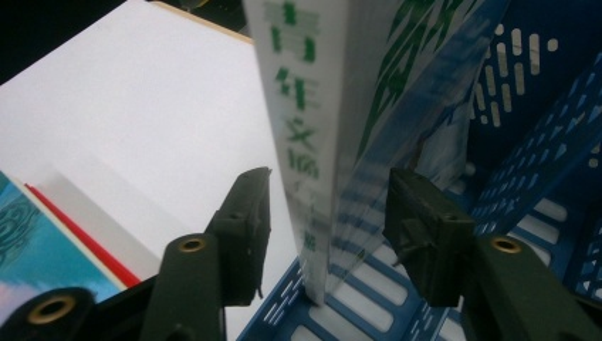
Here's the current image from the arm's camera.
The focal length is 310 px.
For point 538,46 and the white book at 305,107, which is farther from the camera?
point 538,46
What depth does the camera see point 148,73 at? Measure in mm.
413
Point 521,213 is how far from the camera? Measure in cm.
13.8
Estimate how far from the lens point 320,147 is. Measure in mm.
66
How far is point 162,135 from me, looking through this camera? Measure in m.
0.358
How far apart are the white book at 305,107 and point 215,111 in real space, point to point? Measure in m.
0.333
